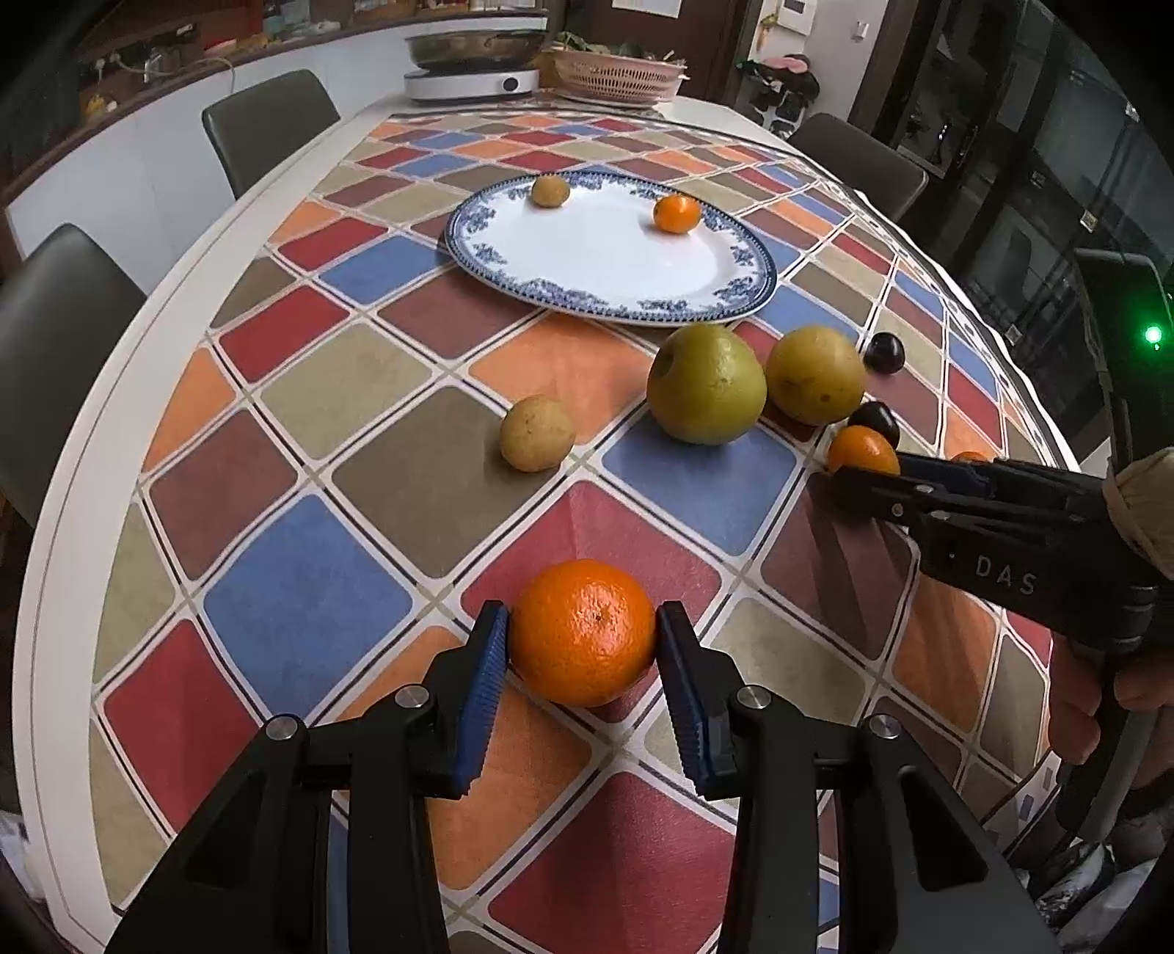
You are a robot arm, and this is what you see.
The picture puts the small brown round fruit @ (x=536, y=435) at a depth of sixteen centimetres.
Out of the blue-rimmed white plate @ (x=593, y=256) and the orange @ (x=580, y=624), closest to the camera is the orange.
From the image, the width of the small brown round fruit @ (x=536, y=435) is estimated at three centimetres.
A gripper closing on the orange @ (x=580, y=624) needs an opening of about four centimetres.
